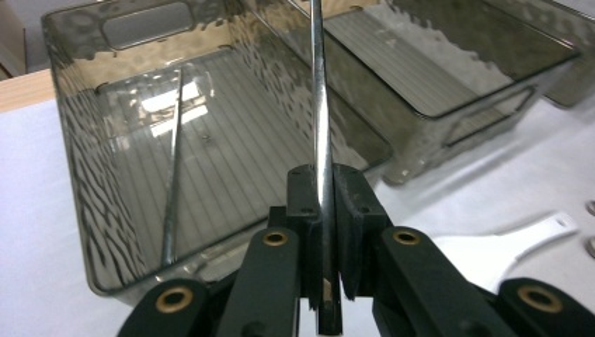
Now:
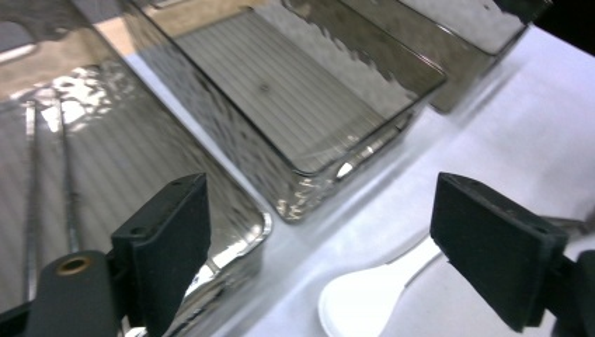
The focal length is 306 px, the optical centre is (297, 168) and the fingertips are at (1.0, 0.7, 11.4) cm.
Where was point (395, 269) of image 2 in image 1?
[505, 241]
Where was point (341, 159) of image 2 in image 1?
[461, 112]
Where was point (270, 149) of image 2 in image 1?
[390, 95]
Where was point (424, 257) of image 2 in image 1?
[540, 236]
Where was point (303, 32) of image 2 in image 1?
[411, 27]
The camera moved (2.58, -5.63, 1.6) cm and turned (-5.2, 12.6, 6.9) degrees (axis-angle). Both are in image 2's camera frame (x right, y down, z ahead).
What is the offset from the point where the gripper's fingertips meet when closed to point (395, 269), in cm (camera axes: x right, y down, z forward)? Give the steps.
Match in image 1: (505, 241)
Lens distortion: small
With the camera's turn undone = (505, 241) rotated by (5.2, -12.6, -6.9) degrees = (421, 187)
Disparity in y = 187 − 269 = -82 px
Pixels from centre = 187 − 168 = 19 px
Depth = (focal length × move down − pixels from centre × move ahead) ÷ disparity = (306 × (-5.63) − 19 × 1.6) ÷ (-82) = (-1722.78 − 30.4) ÷ (-82) = -1753.18 ÷ (-82) = 21.4 cm
Right of the camera = (x − centre x) × depth ÷ focal length = (395 − 297) × 21.4 ÷ 306 = 6.9 cm
Down from the camera = (y − centre y) × depth ÷ focal length = (269 − 168) × 21.4 ÷ 306 = 7.1 cm
Offset = (right, down, depth) − fingertips = (6.9, 7.1, 21.4) − (1.0, 0.7, 11.4) = (5.9, 6.4, 10.0) cm
Would closing now pinch that exact spot? no
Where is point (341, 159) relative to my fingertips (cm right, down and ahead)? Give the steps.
Match in image 1: (461, 112)
Lens distortion: small
With the camera's turn undone = (461, 112) rotated by (5.2, -12.6, -6.9) degrees = (376, 74)
Disparity in y = 74 − 159 = -85 px
Pixels from centre = 74 − 168 = -94 px
Depth = (focal length × move down − pixels from centre × move ahead) ÷ disparity = (306 × (-5.63) − (-94) × 1.6) ÷ (-85) = (-1722.78 − (-150.4)) ÷ (-85) = -1572.38 ÷ (-85) = 18.5 cm
Right of the camera = (x − centre x) × depth ÷ focal length = (341 − 297) × 18.5 ÷ 306 = 2.7 cm
Down from the camera = (y − centre y) × depth ÷ focal length = (159 − 168) × 18.5 ÷ 306 = -0.5 cm
Offset = (right, down, depth) − fingertips = (2.7, -0.5, 18.5) − (1.0, 0.7, 11.4) = (1.7, -1.2, 7.1) cm
Would closing now pinch that exact spot? no
